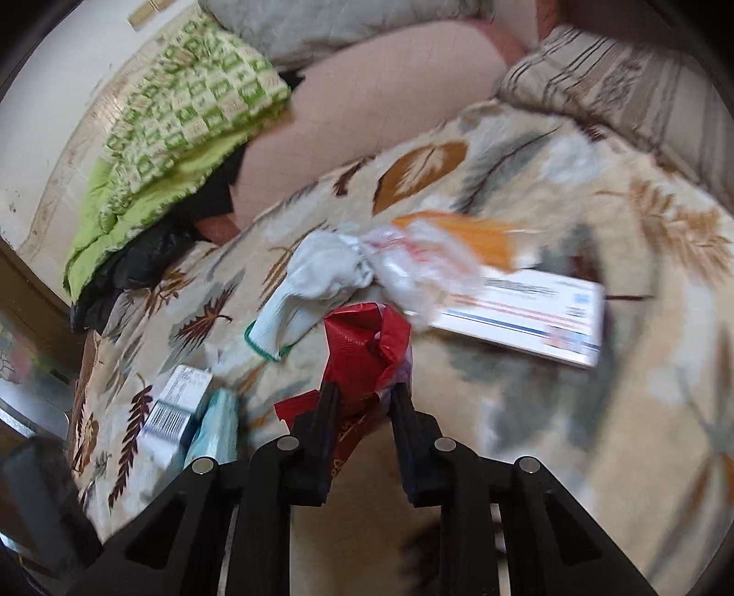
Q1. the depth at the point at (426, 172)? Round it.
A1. 29 centimeters

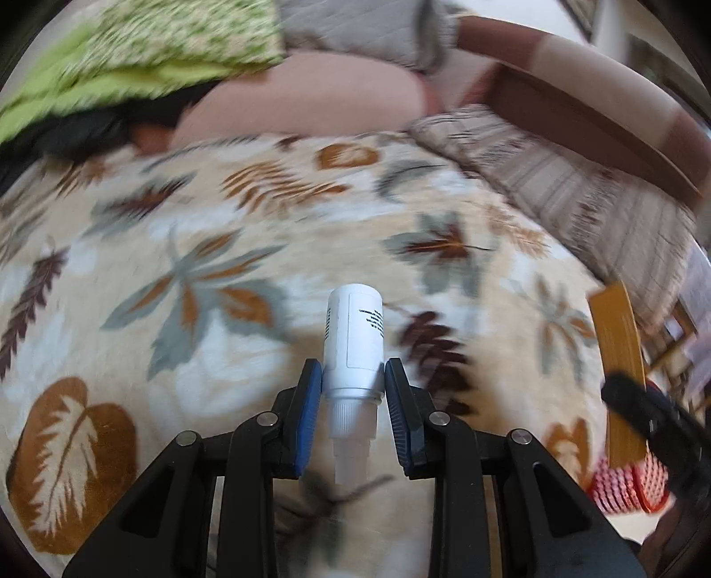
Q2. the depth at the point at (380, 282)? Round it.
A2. 24 centimeters

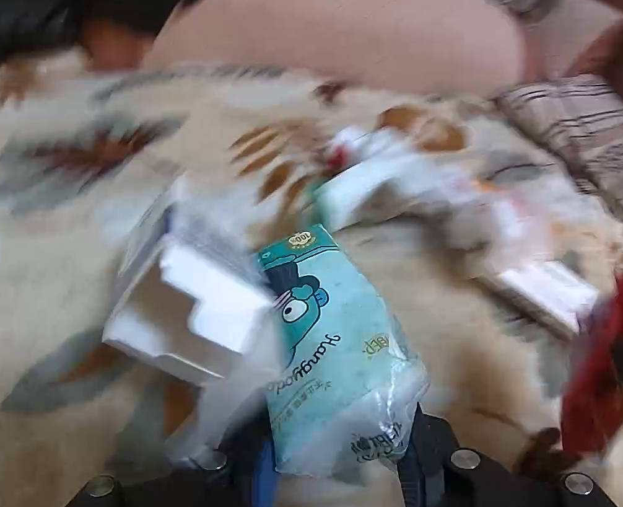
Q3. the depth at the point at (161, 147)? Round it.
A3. 25 centimeters

